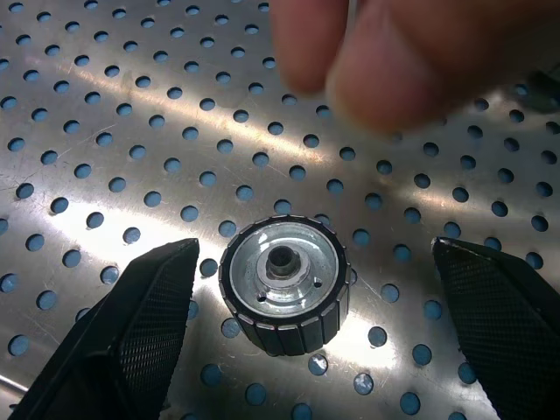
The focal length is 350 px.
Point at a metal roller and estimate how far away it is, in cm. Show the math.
Location: (284, 297)
Edges: (254, 223), (325, 343)
Span in pixels = sqrt((325 - 254)**2 + (343 - 223)**2) = 139 px
Real span ~ 4.0 cm
Depth = focal length * real span / span in pixels = 350 * 4.0 / 139 = 10.1 cm
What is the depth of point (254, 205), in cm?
13.2
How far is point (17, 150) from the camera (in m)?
0.145
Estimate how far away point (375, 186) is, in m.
0.132
